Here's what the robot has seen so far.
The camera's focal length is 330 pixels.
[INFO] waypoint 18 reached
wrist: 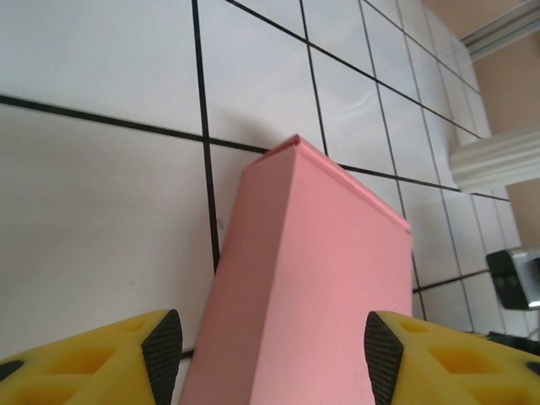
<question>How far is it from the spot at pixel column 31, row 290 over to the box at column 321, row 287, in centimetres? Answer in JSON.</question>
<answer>{"value_cm": 11.2}</answer>
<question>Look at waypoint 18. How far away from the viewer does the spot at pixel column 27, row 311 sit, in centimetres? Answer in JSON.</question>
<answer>{"value_cm": 10.8}</answer>
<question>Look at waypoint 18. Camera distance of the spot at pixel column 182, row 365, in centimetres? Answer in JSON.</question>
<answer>{"value_cm": 13.8}</answer>
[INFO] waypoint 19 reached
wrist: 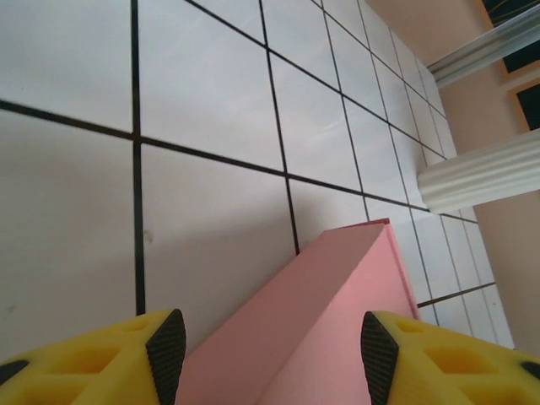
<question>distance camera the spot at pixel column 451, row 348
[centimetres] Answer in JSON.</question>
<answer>{"value_cm": 7.0}</answer>
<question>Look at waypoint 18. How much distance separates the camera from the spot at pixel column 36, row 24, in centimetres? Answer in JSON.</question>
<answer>{"value_cm": 13.1}</answer>
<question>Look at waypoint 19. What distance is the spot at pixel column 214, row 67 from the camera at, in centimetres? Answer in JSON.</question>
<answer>{"value_cm": 19.7}</answer>
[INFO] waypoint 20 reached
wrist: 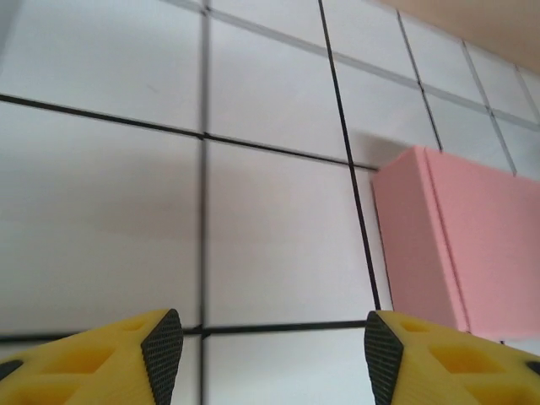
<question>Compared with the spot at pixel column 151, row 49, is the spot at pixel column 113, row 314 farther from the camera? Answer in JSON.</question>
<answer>{"value": false}</answer>
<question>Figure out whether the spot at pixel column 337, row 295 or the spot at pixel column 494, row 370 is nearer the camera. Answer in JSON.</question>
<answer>{"value": "spot at pixel column 494, row 370"}</answer>
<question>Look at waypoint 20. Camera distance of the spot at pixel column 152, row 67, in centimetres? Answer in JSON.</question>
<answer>{"value_cm": 18.6}</answer>
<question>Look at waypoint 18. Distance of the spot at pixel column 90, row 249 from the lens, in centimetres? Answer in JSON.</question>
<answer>{"value_cm": 12.5}</answer>
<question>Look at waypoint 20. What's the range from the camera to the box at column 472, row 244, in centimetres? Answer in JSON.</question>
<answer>{"value_cm": 17.7}</answer>
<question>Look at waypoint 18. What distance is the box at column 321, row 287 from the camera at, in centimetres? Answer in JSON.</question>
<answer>{"value_cm": 15.2}</answer>
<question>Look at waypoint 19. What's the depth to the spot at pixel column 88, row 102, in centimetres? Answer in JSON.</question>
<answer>{"value_cm": 13.6}</answer>
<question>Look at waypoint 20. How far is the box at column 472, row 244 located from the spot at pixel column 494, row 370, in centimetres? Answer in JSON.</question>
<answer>{"value_cm": 13.2}</answer>
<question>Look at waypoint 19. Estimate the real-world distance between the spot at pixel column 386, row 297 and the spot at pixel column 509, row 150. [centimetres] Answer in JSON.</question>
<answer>{"value_cm": 26.8}</answer>
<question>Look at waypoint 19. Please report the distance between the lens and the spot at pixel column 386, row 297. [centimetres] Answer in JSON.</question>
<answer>{"value_cm": 17.3}</answer>
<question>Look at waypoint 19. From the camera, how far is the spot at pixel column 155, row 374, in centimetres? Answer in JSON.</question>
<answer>{"value_cm": 7.4}</answer>
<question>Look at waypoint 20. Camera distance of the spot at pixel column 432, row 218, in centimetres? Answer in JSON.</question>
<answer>{"value_cm": 17.4}</answer>
